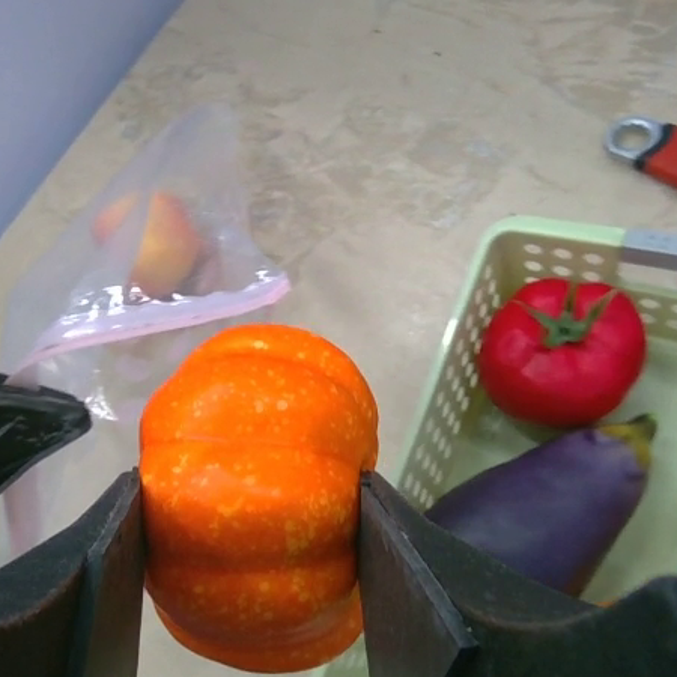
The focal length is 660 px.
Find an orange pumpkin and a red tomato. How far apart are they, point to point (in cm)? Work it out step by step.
Orange pumpkin: pixel (258, 421), depth ~ 13.3 cm
Red tomato: pixel (563, 339), depth ~ 31.5 cm
Difference across the image ~ 14.8 cm
Depth difference = 31.5 - 13.3 = 18.2 cm
Straight-line distance = sqrt(difference across the image**2 + depth difference**2) = sqrt(14.8**2 + 18.2**2) = 23.5 cm
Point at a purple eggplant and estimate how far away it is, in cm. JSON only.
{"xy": [540, 510], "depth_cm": 29.4}
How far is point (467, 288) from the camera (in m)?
0.33
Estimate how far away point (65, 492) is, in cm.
48.4
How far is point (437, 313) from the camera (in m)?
0.42
